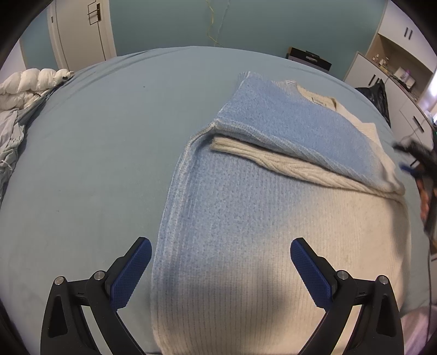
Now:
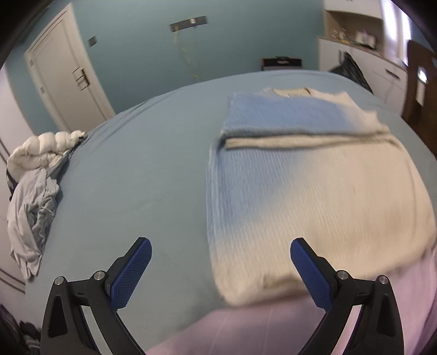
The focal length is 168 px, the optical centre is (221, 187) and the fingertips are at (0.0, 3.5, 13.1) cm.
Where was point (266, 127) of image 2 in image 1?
[275, 139]
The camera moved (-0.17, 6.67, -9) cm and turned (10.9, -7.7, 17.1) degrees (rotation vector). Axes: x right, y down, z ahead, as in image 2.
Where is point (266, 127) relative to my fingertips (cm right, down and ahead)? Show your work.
In image 1: (275, 139)
Lens distortion: small
Without the rotation = (275, 139) rotated by (-10.9, 7.7, -17.1) degrees = (286, 153)
Disparity in y = 153 - 127 = 26 px
Pixels from centre = 153 - 187 = -34 px
Depth = (focal length * move down - pixels from centre * move ahead) / disparity = (168 * 6.67 - (-34) * (-9)) / 26 = (1120.56 - 306) / 26 = 814.56 / 26 = 31.3 cm
Right of the camera ~ 9.1 cm
Down from the camera ~ -11.9 cm
From the fingertips = (right, down, depth) - fingertips = (9.1, -11.9, 31.3) - (0.0, 3.5, 13.1) = (9.1, -15.4, 18.2) cm
Between the fingers? no
